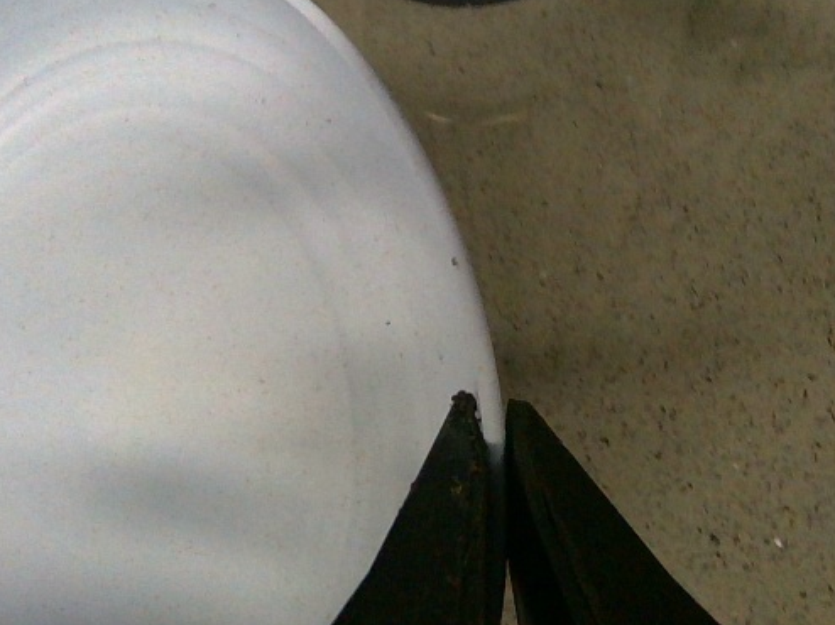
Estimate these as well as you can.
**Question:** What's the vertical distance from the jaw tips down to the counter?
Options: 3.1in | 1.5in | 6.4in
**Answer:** 6.4in

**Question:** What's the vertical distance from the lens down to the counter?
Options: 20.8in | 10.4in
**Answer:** 10.4in

